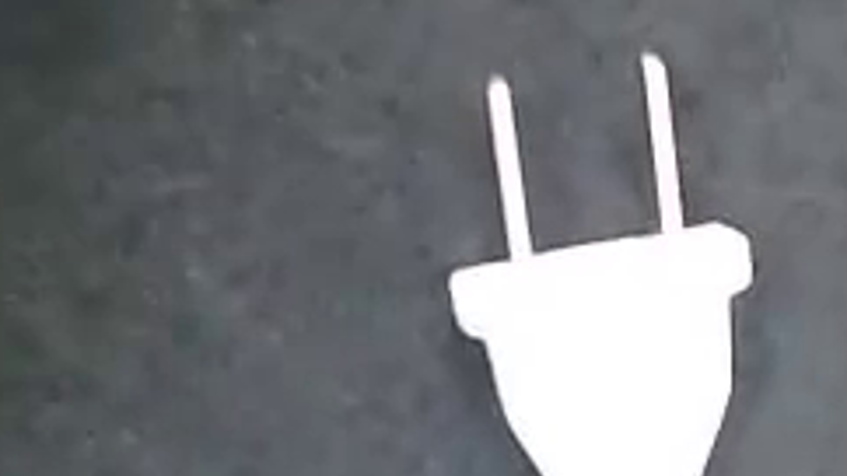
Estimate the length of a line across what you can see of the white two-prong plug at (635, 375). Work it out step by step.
Actual size ~ 2.1 cm
Edge pixels: (486, 347), (730, 394)
Size in pixels = sqrt((730 - 486)**2 + (394 - 347)**2) = 248 px
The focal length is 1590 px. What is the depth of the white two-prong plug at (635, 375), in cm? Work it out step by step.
Distance from the camera = focal length * actual size / size in pixels = 1590 * 2.1 / 248 = 13.5 cm
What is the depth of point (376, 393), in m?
0.14
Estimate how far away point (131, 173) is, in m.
0.13
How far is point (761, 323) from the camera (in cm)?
13.9
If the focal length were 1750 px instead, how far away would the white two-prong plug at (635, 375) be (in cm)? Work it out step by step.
Distance from the camera = focal length * actual size / size in pixels = 1750 * 2.1 / 248 = 14.8 cm
